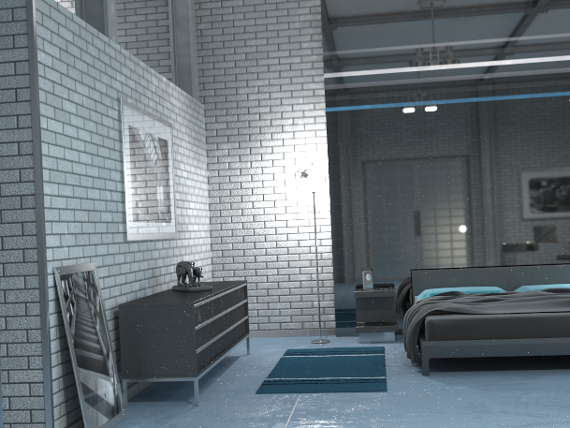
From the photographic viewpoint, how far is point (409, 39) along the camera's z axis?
27.9ft

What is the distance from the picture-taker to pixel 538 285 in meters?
7.98

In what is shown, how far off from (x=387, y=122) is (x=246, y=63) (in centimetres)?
163

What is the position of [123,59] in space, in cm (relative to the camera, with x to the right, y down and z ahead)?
(-118, -112, 602)

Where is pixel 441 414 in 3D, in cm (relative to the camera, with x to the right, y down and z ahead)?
(92, 118, 488)

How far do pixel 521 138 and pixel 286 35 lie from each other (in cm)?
263

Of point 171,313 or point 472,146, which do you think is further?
point 472,146

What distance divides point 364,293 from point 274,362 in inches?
54.9

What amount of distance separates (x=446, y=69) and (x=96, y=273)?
4714 mm

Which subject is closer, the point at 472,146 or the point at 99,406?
the point at 99,406

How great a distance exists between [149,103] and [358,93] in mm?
2667

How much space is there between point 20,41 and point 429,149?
498cm

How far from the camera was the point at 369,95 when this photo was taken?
855 centimetres

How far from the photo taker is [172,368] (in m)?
5.40

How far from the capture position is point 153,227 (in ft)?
21.5

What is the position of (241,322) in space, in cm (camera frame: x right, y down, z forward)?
(-38, 94, 719)

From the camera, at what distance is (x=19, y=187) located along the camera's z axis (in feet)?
14.5

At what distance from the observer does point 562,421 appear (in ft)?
15.1

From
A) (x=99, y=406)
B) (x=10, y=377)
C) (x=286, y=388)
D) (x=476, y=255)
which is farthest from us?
(x=476, y=255)

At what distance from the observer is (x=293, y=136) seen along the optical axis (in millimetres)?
8782

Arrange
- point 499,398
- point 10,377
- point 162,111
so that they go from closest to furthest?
point 10,377, point 499,398, point 162,111

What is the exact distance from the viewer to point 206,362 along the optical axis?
19.0 feet

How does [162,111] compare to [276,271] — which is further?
[276,271]
